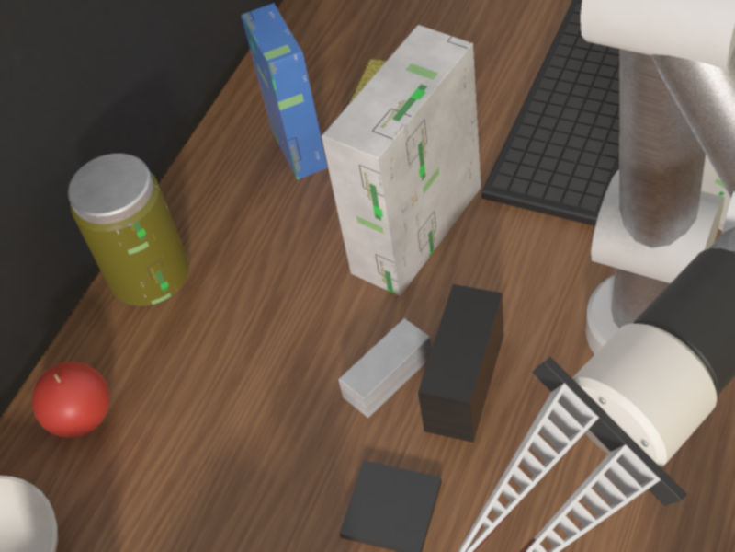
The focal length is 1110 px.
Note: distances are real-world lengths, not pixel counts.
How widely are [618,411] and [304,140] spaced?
2.060 ft

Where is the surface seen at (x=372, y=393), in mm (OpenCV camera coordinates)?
(5, 107, 1019)

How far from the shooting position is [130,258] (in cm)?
108.2

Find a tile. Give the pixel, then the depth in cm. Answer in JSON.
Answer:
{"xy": [390, 508], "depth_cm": 97.2}

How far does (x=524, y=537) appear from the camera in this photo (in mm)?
952

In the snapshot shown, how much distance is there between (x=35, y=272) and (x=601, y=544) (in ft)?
1.997

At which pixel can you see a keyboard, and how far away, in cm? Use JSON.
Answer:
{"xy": [563, 132], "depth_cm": 120.6}

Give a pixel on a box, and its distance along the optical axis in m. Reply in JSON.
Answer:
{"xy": [285, 89], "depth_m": 1.128}

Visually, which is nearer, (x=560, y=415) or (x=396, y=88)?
(x=560, y=415)

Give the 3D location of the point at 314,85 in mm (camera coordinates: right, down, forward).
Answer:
(-63, -226, 1319)

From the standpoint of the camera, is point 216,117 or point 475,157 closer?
point 475,157

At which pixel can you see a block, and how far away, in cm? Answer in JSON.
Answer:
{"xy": [386, 367], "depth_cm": 103.0}

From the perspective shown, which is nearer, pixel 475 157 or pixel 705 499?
pixel 705 499

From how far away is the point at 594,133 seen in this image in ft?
3.930

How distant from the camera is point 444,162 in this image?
3.551ft

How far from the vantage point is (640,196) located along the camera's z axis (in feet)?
2.752

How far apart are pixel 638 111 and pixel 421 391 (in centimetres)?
33.5

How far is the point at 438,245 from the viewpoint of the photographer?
115.3 cm

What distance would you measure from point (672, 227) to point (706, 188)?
0.298 meters

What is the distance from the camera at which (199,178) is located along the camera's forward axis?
1.251m

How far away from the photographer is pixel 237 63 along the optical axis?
140.5 centimetres
